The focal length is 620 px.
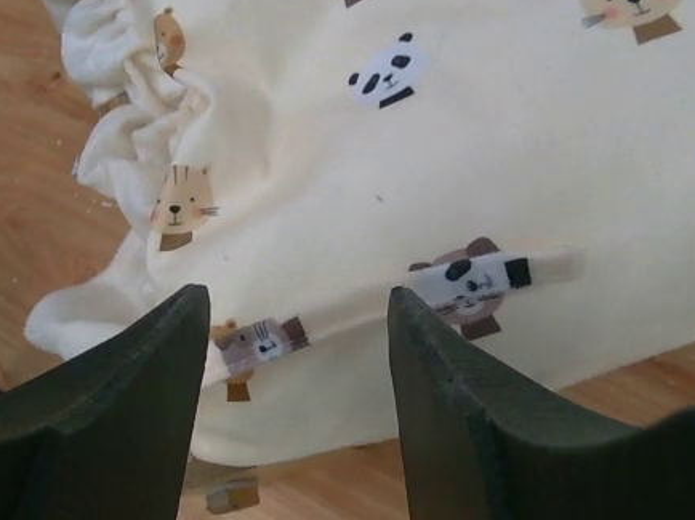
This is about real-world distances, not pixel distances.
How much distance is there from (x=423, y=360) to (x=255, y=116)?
14.7cm

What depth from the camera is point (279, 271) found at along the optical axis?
0.189 m

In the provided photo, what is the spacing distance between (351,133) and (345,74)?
3.2cm

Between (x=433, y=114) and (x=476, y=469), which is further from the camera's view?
(x=433, y=114)

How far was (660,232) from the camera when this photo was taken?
16.7 centimetres

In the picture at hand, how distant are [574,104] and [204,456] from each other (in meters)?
0.167

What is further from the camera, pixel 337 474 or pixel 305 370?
pixel 337 474

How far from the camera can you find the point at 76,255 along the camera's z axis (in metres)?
0.402

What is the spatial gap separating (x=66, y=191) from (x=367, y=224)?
12.27 inches

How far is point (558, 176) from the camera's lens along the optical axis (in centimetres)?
17.1

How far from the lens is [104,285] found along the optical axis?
0.889 feet

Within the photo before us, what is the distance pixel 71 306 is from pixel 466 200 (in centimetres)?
16.4

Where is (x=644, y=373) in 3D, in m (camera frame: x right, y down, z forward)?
(0.145, 0.055, 0.313)

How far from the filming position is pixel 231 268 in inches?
7.83

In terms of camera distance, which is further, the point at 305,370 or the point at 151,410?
the point at 305,370

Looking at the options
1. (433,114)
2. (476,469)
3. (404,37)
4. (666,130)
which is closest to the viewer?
(476,469)

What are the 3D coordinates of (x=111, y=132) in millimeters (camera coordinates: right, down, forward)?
(-109, -59, 281)

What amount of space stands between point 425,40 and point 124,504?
0.173 meters

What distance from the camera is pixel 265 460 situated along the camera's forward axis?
8.37 inches

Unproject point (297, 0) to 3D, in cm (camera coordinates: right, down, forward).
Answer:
(-1.9, -10.0, 23.4)

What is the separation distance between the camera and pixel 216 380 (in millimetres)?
194

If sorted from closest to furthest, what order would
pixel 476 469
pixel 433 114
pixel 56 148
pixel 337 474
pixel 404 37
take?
pixel 476 469 → pixel 433 114 → pixel 404 37 → pixel 337 474 → pixel 56 148

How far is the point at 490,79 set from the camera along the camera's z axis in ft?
0.615
